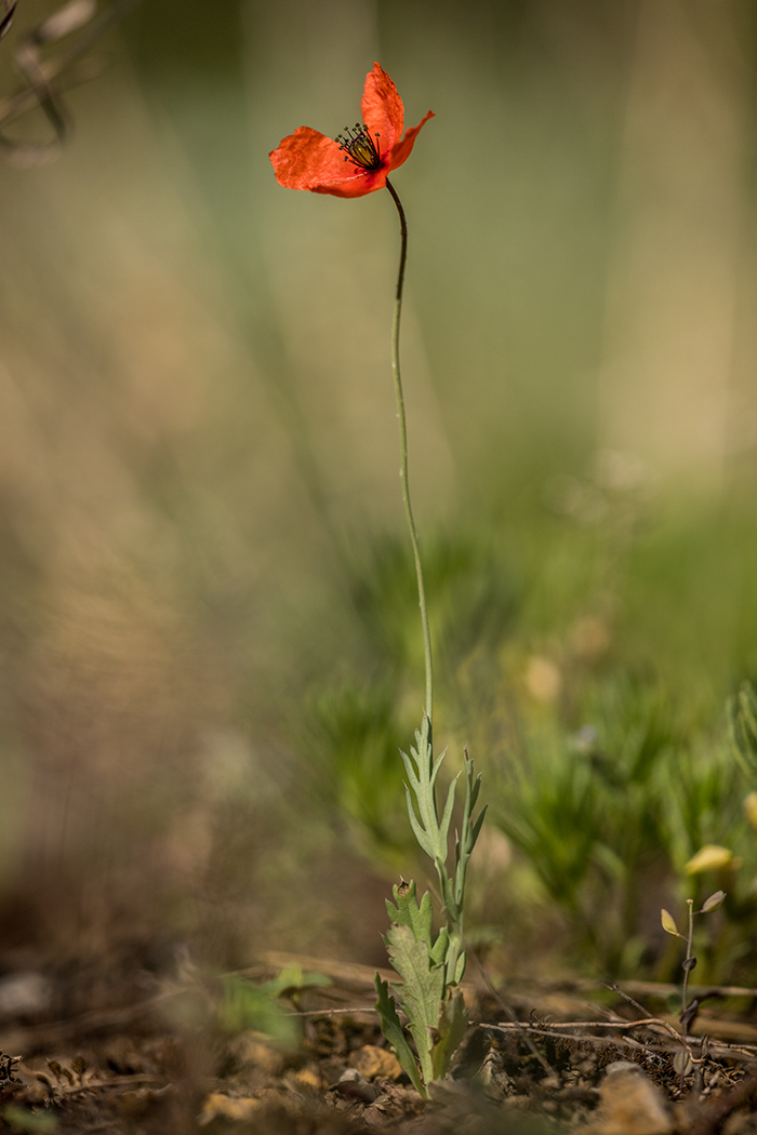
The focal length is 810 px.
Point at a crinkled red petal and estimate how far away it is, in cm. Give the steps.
Pixel: (313, 162)
Edges: (271, 152), (362, 175)
Span in pixels = √((362 - 271)² + (175 - 152)²) = 94 px
Actual span ≈ 2.6 cm
Depth = focal length × actual span / span in pixels = 810 × 2.6 / 94 = 22.4 cm
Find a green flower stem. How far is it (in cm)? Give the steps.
Pixel: (404, 469)
Edges: (390, 183), (427, 736)
Span in pixels = √((427 - 390)² + (736 - 183)²) = 554 px
Actual span ≈ 15.2 cm
Depth = focal length × actual span / span in pixels = 810 × 15.2 / 554 = 22.2 cm
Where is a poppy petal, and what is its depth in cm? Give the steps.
Pixel: (383, 108)
Edges: (374, 64), (388, 151)
Span in pixels = √((388 - 374)² + (151 - 64)²) = 88 px
Actual span ≈ 2.4 cm
Depth = focal length × actual span / span in pixels = 810 × 2.4 / 88 = 22.1 cm
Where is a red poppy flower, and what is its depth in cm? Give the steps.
Pixel: (350, 148)
Edges: (279, 184), (432, 110)
Span in pixels = √((432 - 279)² + (184 - 110)²) = 170 px
Actual span ≈ 4.7 cm
Depth = focal length × actual span / span in pixels = 810 × 4.7 / 170 = 22.4 cm
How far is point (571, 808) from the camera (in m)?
0.289
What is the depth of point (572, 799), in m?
0.289
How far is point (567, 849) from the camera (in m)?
0.291
